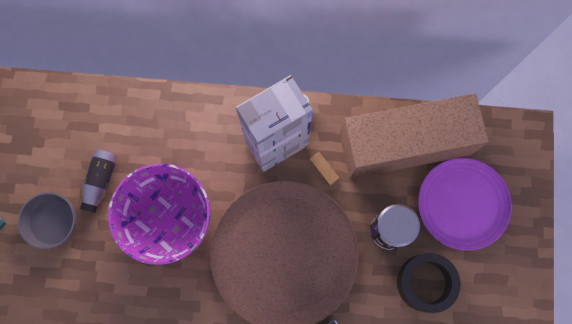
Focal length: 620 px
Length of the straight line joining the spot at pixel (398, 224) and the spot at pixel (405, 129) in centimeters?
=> 17.0
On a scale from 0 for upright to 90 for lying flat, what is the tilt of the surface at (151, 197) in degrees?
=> 46
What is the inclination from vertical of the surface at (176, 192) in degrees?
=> 47
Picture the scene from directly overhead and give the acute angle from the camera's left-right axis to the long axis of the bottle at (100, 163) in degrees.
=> 76
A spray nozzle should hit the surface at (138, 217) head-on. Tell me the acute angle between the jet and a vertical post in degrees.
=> 46
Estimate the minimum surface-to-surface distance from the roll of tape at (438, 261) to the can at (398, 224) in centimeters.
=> 2.8
